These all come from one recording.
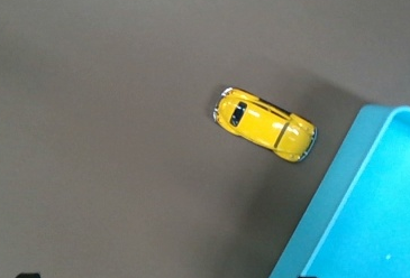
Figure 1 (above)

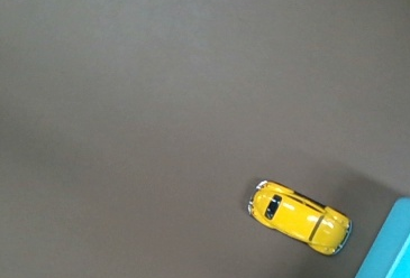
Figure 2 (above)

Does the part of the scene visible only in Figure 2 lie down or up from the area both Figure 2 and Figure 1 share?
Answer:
up
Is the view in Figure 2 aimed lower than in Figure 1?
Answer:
no
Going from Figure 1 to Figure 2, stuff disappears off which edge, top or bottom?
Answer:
bottom
